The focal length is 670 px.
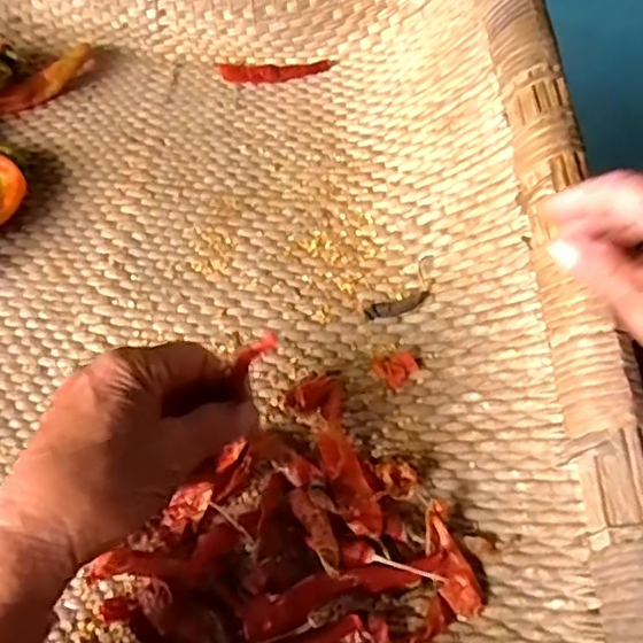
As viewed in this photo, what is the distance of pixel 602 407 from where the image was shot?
1.131ft

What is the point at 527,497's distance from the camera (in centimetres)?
36.3

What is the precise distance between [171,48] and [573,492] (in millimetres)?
500

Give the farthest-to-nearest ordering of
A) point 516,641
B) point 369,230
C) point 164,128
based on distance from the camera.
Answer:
point 164,128 → point 369,230 → point 516,641

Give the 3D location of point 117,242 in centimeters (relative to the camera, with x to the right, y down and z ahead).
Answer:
(-14.1, -5.5, 46.2)

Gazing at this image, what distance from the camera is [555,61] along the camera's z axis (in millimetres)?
447

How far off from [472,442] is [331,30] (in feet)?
1.280

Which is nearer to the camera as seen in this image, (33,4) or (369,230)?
(369,230)

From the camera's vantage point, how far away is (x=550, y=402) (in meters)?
0.376

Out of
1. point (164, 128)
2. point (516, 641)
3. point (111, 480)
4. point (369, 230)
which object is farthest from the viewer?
point (164, 128)

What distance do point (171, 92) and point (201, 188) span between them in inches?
4.90

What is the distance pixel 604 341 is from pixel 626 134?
5.600ft

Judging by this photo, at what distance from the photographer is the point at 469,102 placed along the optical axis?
501 mm

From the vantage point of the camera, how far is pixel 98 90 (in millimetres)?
565

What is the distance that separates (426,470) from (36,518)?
227 mm

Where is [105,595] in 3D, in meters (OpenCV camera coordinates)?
(-0.111, 0.140, 0.340)

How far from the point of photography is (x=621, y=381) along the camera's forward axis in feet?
1.143

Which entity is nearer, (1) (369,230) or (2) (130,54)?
(1) (369,230)

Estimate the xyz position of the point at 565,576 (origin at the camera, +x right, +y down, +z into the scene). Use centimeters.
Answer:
(12.4, 13.0, 33.7)

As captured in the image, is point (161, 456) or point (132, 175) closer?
point (161, 456)

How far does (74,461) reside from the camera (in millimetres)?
240

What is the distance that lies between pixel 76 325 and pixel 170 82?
10.45 inches

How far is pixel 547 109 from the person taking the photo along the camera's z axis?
1.417 feet
